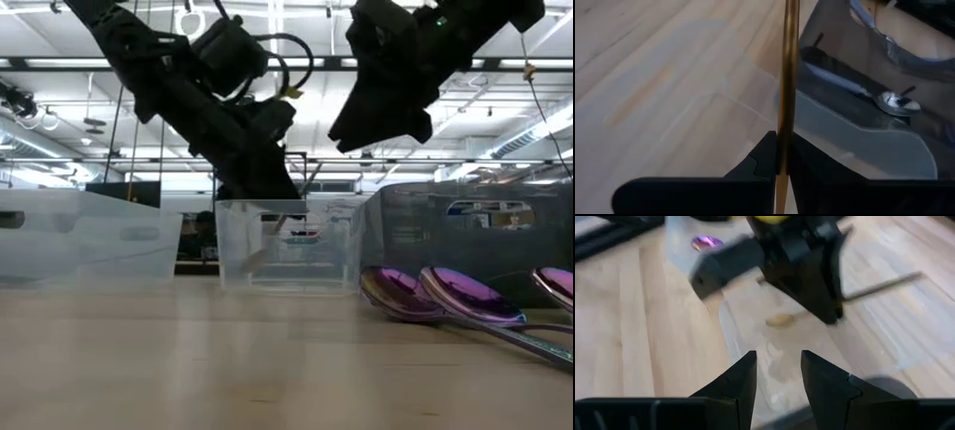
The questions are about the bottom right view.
Would the gripper still be short of the gold spoon at x=779, y=319 after advancing 0.12 m in the direction it points? Reply YES or NO.
YES
